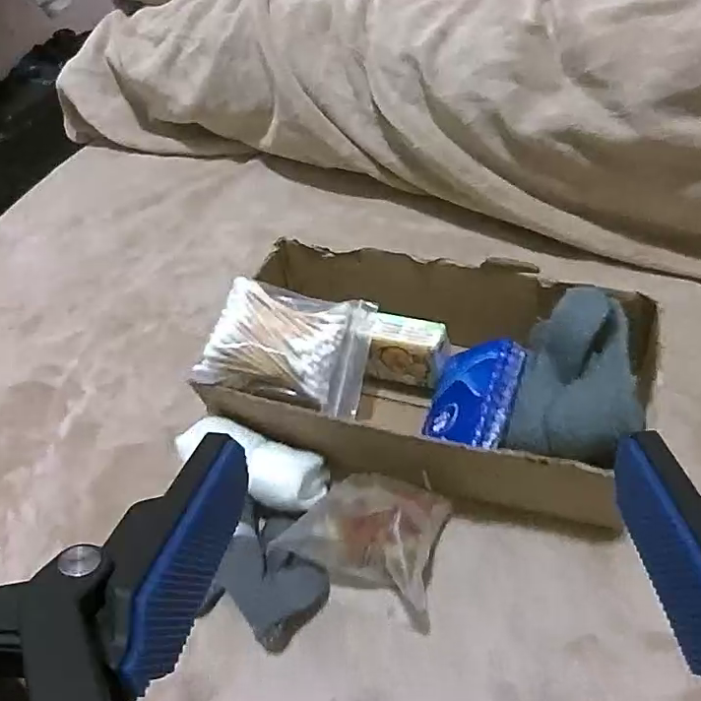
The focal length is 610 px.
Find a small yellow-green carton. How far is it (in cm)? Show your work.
Location: (407, 347)
Edge pixels: (370, 345), (442, 360)
Span in the image = sqrt((442 - 370)^2 + (360 - 345)^2) = 74 px
Physical span ≈ 4.3 cm
Depth = focal length * physical span / span in the image = 610 * 4.3 / 74 = 35.4 cm
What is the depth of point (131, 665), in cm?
6.1
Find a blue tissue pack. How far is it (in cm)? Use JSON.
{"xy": [476, 396], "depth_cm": 32.0}
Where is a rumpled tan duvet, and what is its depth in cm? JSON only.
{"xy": [618, 66], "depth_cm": 40.4}
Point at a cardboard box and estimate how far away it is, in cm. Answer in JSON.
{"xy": [402, 455], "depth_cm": 29.9}
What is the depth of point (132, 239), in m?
0.533
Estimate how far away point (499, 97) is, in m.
0.454
